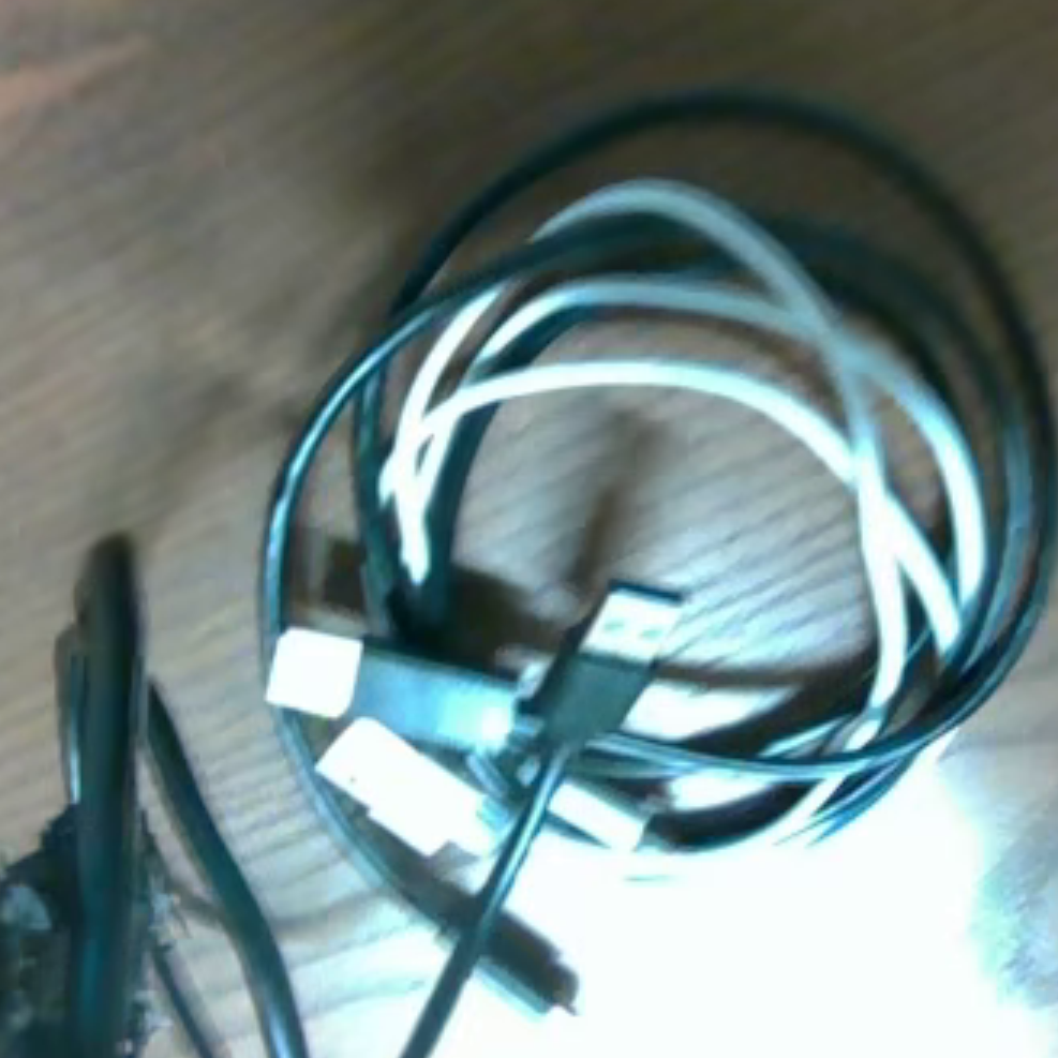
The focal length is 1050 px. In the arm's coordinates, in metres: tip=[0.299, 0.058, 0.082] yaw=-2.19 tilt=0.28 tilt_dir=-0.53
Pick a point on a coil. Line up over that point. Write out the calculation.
Coil: at (670, 512)
Spot straight below the gripper: (642, 659)
Offset right in the image ≈ 0.004 m
Offset up in the image ≈ 0.025 m
Image right, in the arm's axes = (cos(yaw), sin(yaw)) = (cos(-2.19), sin(-2.19)) = (-0.580, -0.814)
Image up, in the arm's axes = (-sin(yaw), cos(yaw)) = (0.814, -0.580)
Move = offset right × image right + offset up × image up = 0.004 × (-0.580, -0.814) + 0.025 × (0.814, -0.580) = (0.018, -0.018) m
Target = tip + move = (0.299, 0.058) + (0.018, -0.018) = (0.317, 0.040) m
Distance to move = √(0.018² + (-0.018)²) = 0.025 m
Lined up before moving (within 0.02 m)? 0.025 ≥ 0.02, so no
